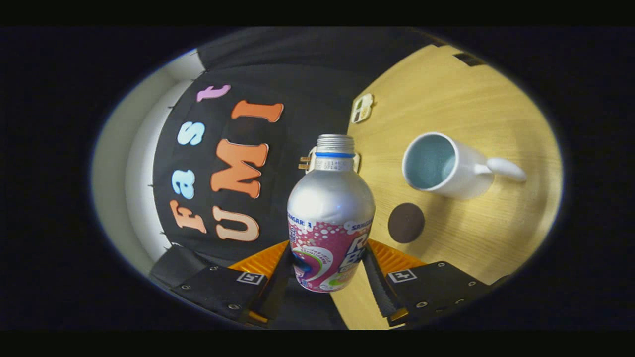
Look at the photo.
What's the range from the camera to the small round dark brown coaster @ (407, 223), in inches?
The camera is 10.6 in from the small round dark brown coaster @ (407, 223).

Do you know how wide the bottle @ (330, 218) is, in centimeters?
Close to 5.8 cm.

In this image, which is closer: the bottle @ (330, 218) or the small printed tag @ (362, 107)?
It looks like the bottle is nearer.

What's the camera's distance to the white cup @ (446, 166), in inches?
The camera is 6.5 in from the white cup @ (446, 166).

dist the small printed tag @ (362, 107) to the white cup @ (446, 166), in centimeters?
41.3 cm

